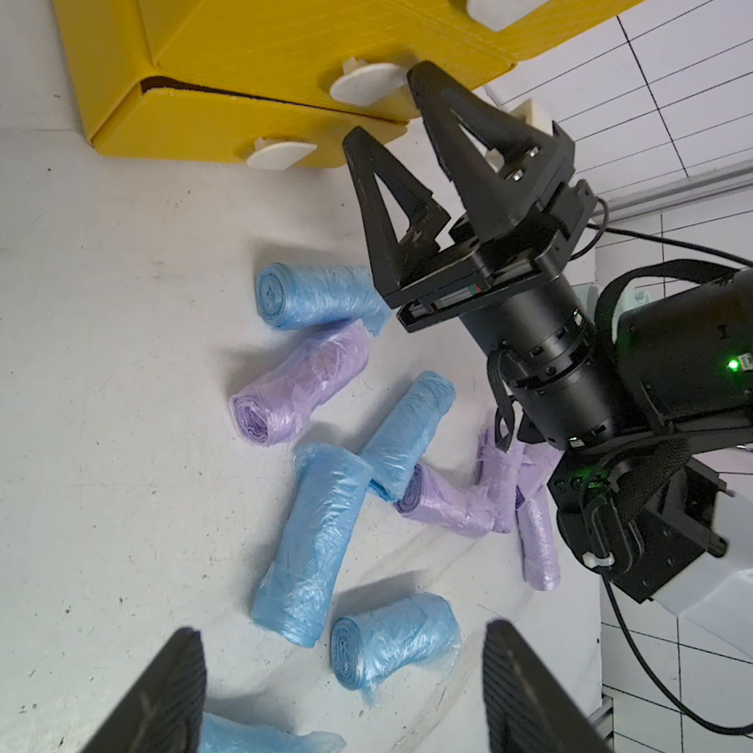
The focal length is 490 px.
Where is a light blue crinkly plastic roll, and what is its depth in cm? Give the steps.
Pixel: (302, 576)
Edge pixels: (281, 535), (344, 554)
Apparent size = √((344 − 281)² + (554 − 535)²) = 66 px
Actual size ≈ 4.1 cm
Distance = focal length × actual size / apparent size = 490 × 4.1 / 66 = 30.4 cm
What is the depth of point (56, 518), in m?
0.226
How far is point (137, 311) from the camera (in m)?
0.260
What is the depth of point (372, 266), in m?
0.272
